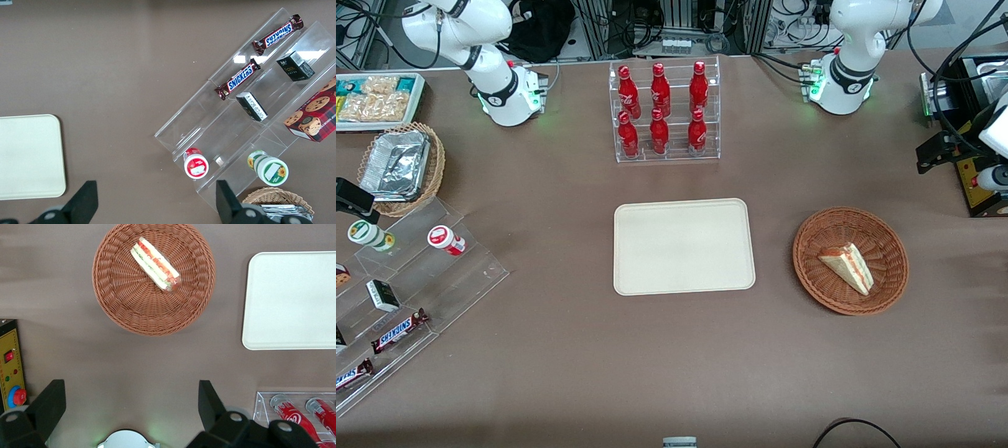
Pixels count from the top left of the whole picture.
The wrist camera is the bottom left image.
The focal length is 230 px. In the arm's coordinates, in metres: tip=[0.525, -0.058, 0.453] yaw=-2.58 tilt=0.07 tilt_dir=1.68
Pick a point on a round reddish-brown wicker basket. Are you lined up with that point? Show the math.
Round reddish-brown wicker basket: pixel (115, 299)
Where the gripper would land: (149, 292)
Error right in the picture ≈ -0.090 m
Error up in the picture ≈ -0.015 m
Picture right, in the arm's axes = (cos(yaw), sin(yaw)) = (cos(-2.58), sin(-2.58)) = (-0.846, -0.533)
Picture up, in the arm's axes = (-sin(yaw), cos(yaw)) = (0.533, -0.846)
Move = error right × picture right + error up × picture up = -0.090 × (-0.846, -0.533) + (-0.015) × (0.533, -0.846) = (0.068, 0.061) m
Target = tip + move = (0.525, -0.058) + (0.068, 0.061) = (0.593, 0.003) m
Distance to move = √(0.068² + 0.061²) = 0.091 m
Lined up (within 0.02 m)? 0.091 ≥ 0.02, so no
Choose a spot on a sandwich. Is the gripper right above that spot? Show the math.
Sandwich: pixel (155, 264)
Where the gripper would land: (149, 292)
Error right in the picture ≈ 0.016 m
Error up in the picture ≈ 0.074 m
Picture right, in the arm's axes = (cos(yaw), sin(yaw)) = (cos(-2.58), sin(-2.58)) = (-0.846, -0.533)
Picture up, in the arm's axes = (-sin(yaw), cos(yaw)) = (0.533, -0.846)
Move = error right × picture right + error up × picture up = 0.016 × (-0.846, -0.533) + 0.074 × (0.533, -0.846) = (0.026, -0.071) m
Target = tip + move = (0.525, -0.058) + (0.026, -0.071) = (0.551, -0.129) m
Distance to move = √(0.026² + (-0.071)²) = 0.076 m
Lined up (within 0.02 m)? 0.076 ≥ 0.02, so no
